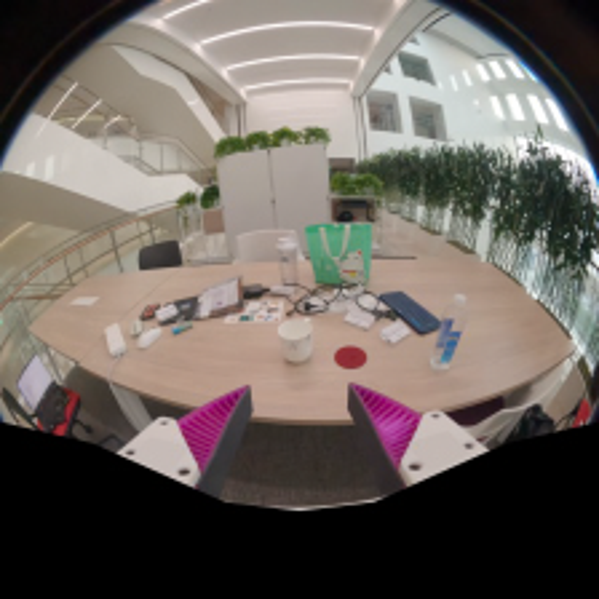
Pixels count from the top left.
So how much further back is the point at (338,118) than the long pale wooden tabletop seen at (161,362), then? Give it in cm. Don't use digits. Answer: Five hundred thirty-five centimetres.
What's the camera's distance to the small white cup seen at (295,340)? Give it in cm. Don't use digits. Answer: Fifty-six centimetres.
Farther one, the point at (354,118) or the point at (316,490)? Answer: The point at (354,118).
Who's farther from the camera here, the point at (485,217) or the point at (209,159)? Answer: The point at (209,159).
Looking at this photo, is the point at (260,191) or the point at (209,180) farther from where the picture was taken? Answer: The point at (209,180).
